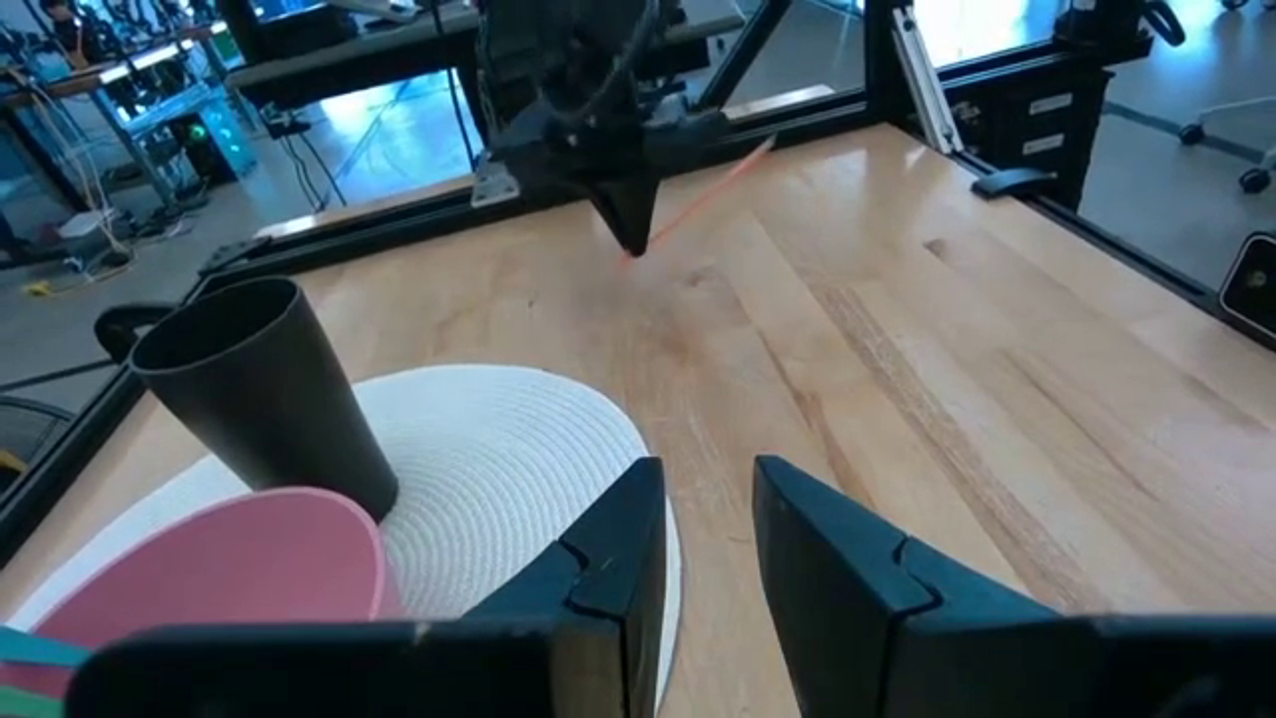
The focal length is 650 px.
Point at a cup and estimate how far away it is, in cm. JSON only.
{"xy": [232, 359], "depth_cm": 27.6}
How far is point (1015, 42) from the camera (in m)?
0.734
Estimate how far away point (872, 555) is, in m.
0.070
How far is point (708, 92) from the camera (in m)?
0.672
